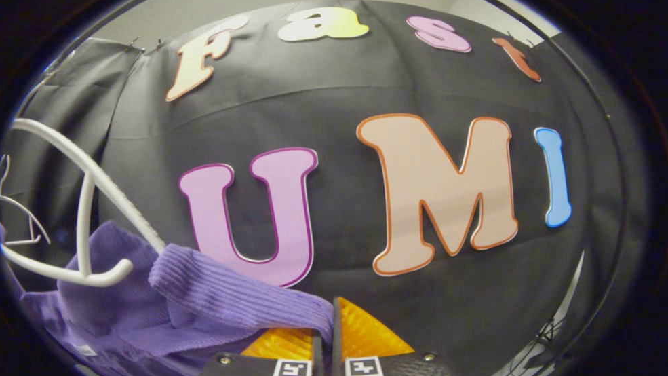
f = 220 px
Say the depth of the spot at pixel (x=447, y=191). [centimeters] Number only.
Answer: 33.5
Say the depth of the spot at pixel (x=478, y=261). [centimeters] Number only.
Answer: 33.3
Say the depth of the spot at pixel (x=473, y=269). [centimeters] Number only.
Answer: 33.1
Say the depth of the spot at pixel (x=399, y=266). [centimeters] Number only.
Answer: 33.6
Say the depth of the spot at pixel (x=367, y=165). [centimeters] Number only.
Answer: 35.1
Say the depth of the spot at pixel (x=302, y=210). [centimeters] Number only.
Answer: 35.3
